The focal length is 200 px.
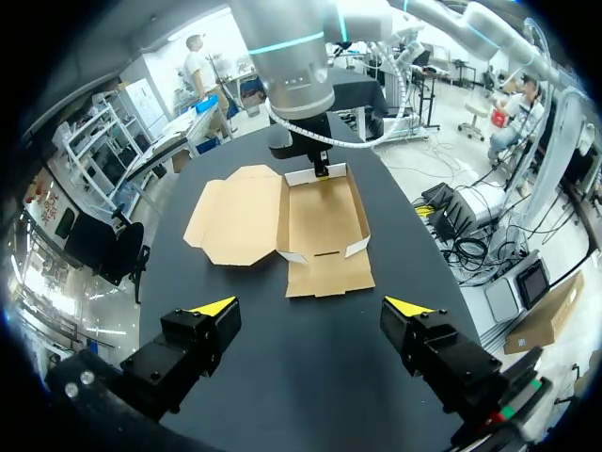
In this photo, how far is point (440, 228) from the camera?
3.288ft

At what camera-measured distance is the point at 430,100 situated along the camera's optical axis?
1470 mm

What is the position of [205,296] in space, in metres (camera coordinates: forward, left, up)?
(0.345, 0.210, -0.127)

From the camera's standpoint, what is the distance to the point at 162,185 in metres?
2.277

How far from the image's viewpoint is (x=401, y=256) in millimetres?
313

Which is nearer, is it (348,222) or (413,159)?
(348,222)

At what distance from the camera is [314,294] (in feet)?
1.001

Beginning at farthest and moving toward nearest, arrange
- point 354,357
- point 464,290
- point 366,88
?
point 366,88
point 464,290
point 354,357

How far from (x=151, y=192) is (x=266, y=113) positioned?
2.273 m

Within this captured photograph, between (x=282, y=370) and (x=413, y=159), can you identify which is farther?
(x=413, y=159)

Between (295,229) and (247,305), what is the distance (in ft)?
0.564

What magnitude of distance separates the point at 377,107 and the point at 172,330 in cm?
146.2

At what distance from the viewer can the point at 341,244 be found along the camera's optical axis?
351 mm

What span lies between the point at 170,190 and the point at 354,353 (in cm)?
275.8

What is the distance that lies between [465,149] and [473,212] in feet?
4.385

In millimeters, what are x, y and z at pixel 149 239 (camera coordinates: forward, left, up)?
(1705, 1831, -74)

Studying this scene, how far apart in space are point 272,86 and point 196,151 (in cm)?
130.2

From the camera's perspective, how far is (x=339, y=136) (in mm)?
562

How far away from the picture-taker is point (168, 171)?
2489 millimetres

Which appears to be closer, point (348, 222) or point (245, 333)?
point (245, 333)

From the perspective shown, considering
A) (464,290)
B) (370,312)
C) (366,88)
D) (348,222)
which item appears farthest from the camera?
(366,88)

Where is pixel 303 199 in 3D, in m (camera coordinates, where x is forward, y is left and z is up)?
(0.431, 0.014, 0.075)

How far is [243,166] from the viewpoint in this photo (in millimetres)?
574
